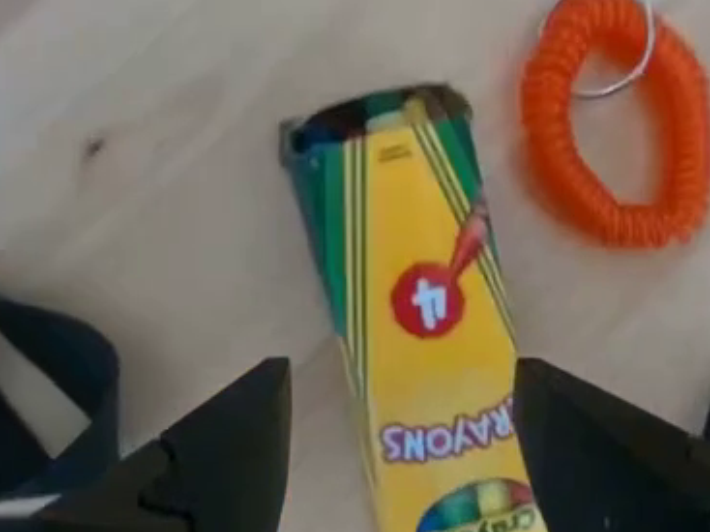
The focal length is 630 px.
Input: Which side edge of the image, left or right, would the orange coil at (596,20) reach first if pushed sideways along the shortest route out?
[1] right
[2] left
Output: 1
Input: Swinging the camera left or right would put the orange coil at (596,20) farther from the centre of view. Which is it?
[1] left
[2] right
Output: 1
